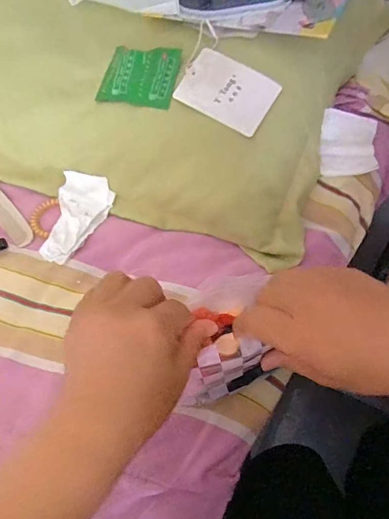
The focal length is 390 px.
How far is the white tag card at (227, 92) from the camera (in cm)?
39.1
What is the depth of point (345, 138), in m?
0.450
